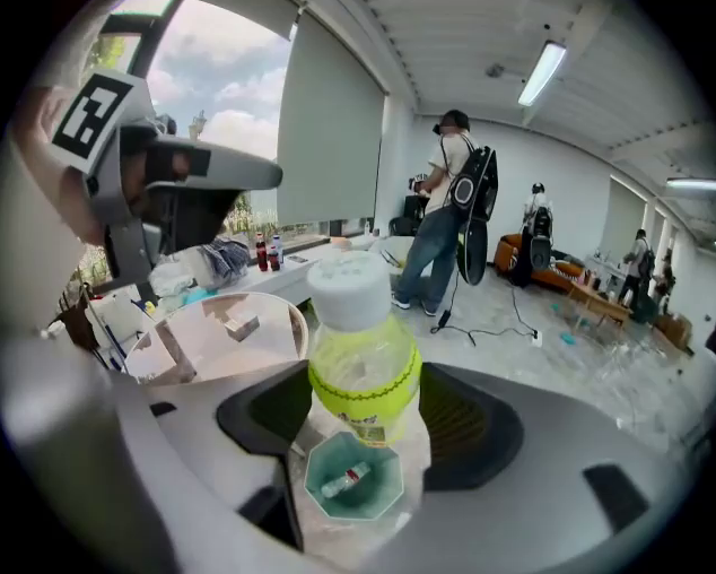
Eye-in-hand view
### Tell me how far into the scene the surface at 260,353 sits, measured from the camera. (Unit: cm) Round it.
44 centimetres.

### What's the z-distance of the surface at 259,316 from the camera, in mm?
558 millimetres.

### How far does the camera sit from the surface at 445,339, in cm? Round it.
107 centimetres.

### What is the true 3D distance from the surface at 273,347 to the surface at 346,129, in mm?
1934 millimetres.

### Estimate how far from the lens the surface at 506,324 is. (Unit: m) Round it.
1.18 metres.

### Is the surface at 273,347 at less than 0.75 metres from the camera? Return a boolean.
True

